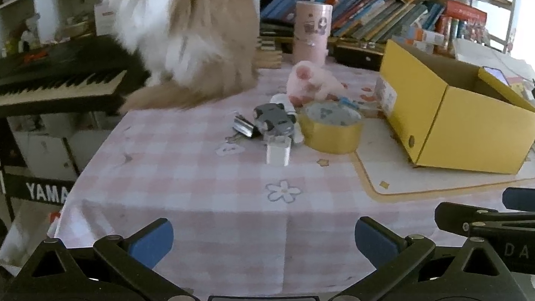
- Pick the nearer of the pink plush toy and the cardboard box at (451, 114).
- The cardboard box
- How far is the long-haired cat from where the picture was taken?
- About 0.427 metres
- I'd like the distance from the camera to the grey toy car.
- About 0.362 metres
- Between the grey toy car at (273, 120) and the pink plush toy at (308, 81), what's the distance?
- About 0.123 metres
